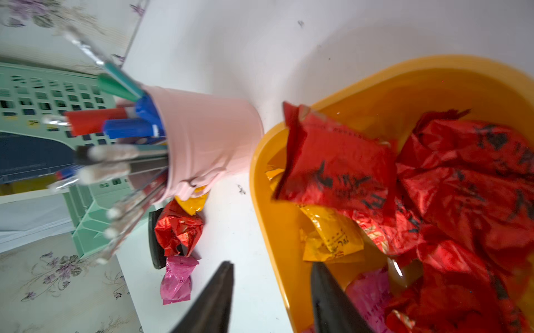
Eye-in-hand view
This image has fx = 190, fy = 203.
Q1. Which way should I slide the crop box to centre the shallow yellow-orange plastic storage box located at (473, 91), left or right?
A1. right

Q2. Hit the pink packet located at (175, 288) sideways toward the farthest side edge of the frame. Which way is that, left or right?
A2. right

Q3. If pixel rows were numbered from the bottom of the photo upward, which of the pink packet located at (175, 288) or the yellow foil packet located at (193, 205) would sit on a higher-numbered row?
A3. the yellow foil packet

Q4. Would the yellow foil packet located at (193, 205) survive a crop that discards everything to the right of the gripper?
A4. yes

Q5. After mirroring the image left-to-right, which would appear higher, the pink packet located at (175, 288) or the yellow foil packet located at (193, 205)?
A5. the yellow foil packet

